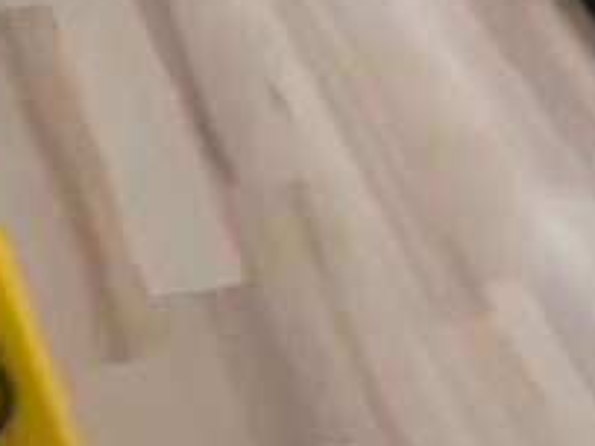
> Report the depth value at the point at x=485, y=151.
Approximately 46.0 cm.
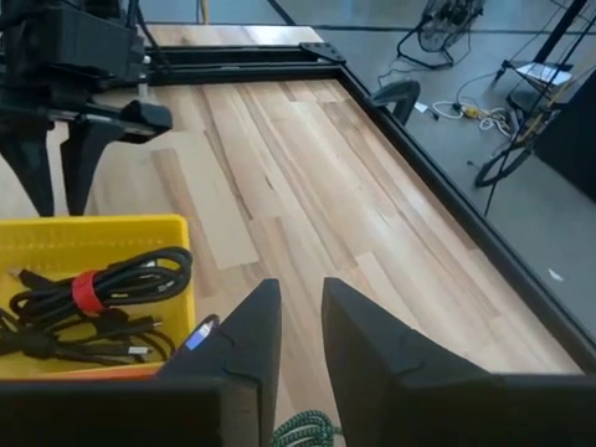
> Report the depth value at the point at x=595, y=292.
Approximately 174.2 cm.
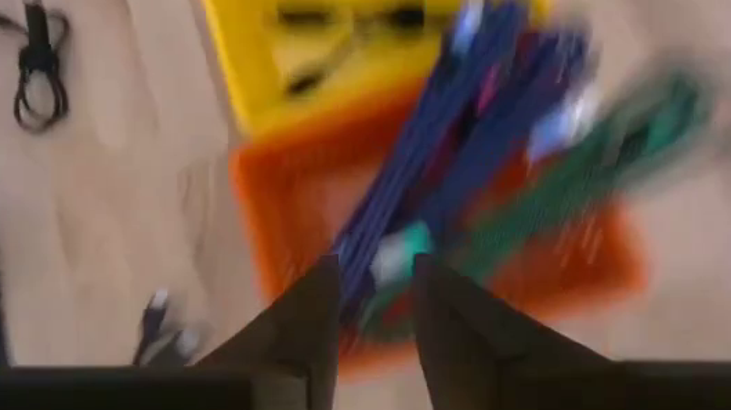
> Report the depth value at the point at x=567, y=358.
Approximately 6.2 cm.
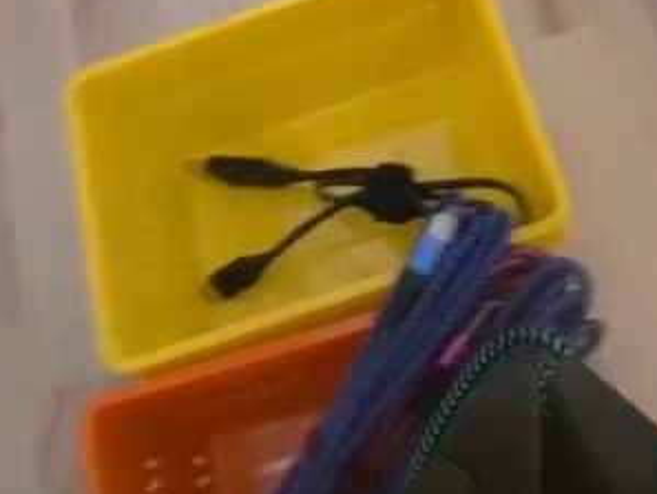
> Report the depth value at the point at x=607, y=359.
Approximately 25.6 cm.
